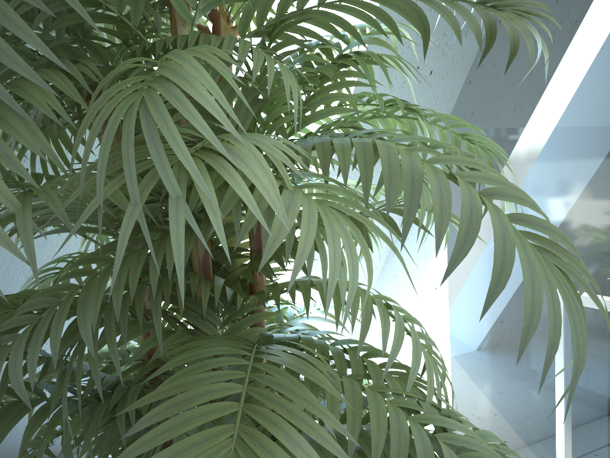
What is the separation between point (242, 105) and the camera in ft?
2.03

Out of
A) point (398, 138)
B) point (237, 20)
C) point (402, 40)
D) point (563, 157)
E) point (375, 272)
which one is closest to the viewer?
point (398, 138)

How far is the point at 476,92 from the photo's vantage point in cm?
183

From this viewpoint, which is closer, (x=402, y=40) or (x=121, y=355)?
(x=121, y=355)

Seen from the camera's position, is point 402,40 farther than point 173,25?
Yes

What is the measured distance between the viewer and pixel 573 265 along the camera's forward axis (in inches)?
15.8

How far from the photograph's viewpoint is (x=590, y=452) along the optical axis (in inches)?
61.4

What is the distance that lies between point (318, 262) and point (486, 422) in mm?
885

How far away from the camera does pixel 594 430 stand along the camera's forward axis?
5.05ft

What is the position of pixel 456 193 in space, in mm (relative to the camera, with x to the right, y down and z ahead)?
(564, -132, 1965)

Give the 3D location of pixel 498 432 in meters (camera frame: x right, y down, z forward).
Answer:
(0.69, 0.73, 1.88)

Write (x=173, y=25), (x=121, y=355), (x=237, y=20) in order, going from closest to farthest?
(x=173, y=25), (x=121, y=355), (x=237, y=20)

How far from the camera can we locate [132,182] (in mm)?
314

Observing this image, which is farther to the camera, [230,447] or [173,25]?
[173,25]

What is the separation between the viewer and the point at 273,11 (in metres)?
1.04

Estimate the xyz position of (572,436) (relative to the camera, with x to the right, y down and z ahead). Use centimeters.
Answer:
(82, 63, 161)

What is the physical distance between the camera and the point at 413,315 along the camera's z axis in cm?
227

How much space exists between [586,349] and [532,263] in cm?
8

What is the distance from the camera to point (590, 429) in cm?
155

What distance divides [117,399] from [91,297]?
0.58ft

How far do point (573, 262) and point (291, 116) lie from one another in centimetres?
42

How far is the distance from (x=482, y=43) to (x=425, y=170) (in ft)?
4.53

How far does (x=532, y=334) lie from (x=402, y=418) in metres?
0.19
